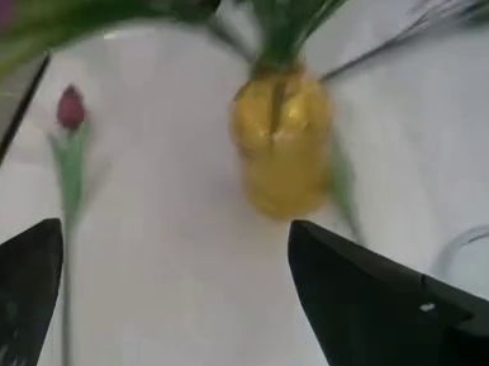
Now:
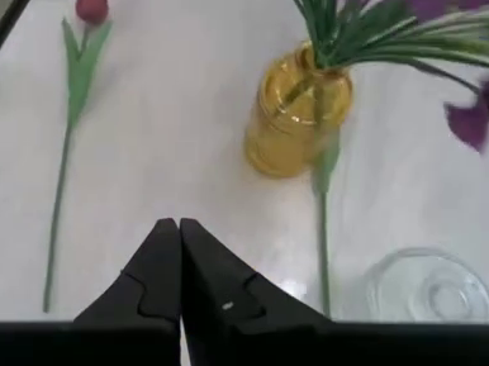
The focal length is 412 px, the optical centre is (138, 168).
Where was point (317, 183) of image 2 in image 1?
[343, 213]
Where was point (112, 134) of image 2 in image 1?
[111, 224]
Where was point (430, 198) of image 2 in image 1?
[481, 189]
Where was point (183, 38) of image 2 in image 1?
[162, 117]
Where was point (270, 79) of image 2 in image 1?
[238, 109]
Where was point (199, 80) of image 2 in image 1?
[187, 148]
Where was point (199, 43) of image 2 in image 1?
[179, 117]
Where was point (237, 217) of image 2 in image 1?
[264, 272]
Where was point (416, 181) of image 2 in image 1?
[456, 176]
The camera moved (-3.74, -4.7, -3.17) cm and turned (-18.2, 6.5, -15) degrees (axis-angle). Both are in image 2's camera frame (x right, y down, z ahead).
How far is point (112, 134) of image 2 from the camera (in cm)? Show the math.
In image 1: (111, 224)
Lens distortion: small
With the camera's turn undone = (111, 224) rotated by (18.2, -6.5, 15) degrees = (67, 78)
Shift in y = 78 − 134 = -56 px
Pixels from centre = 78 − 168 = -90 px
Depth = (focal length × move down − pixels from centre × move ahead) / shift = (412 × (-4.7) − (-90) × (-3.17)) / (-56) = (-1936.4 − 285.3) / (-56) = -2221.7 / (-56) = 39.7 cm
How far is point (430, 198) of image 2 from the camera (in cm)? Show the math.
In image 1: (481, 189)
Lens distortion: too large to triangulate
Depth by eye ≈ 34.5 cm
